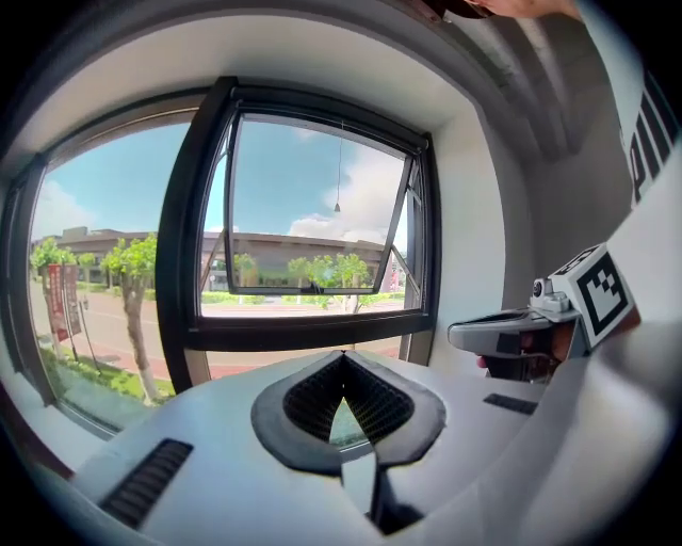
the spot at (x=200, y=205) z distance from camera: 13.5 inches
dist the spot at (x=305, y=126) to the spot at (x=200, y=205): 19.3 inches
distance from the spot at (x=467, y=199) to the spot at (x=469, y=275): 11.2 inches
